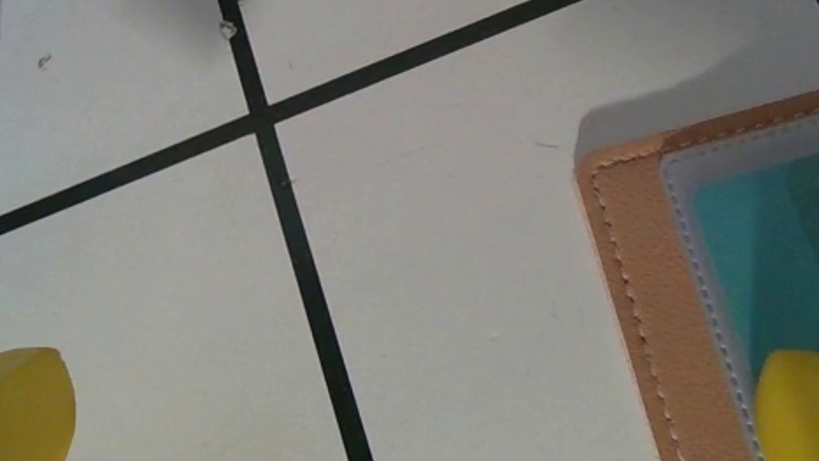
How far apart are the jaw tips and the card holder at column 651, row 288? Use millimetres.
40 millimetres from the fingertips.

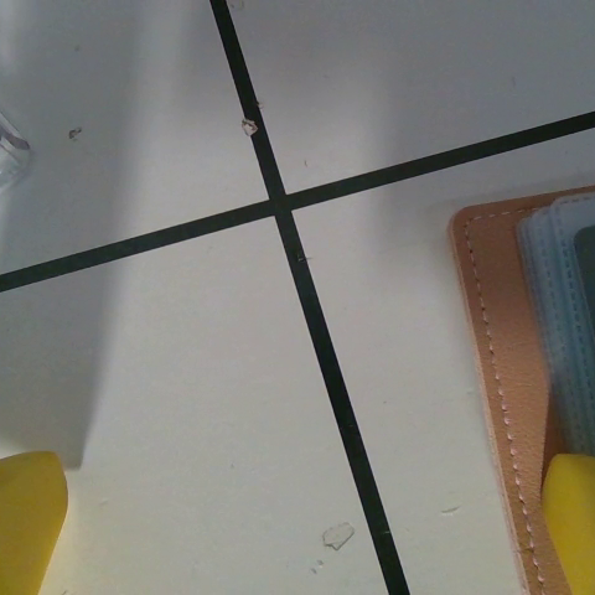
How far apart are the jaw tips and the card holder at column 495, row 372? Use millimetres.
45 millimetres from the fingertips.

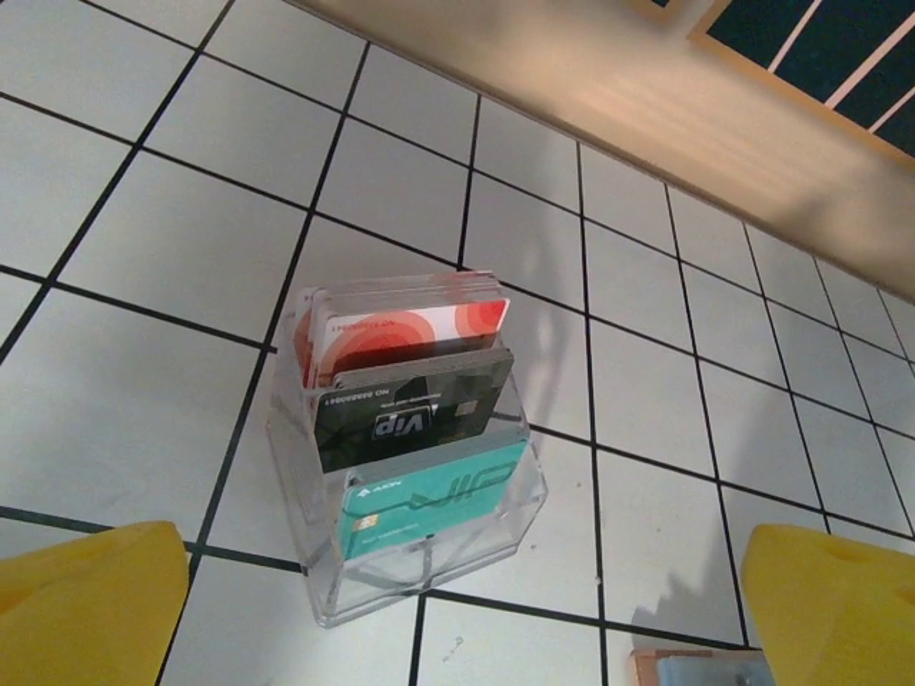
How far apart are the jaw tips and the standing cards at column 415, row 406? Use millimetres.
153 millimetres from the fingertips.

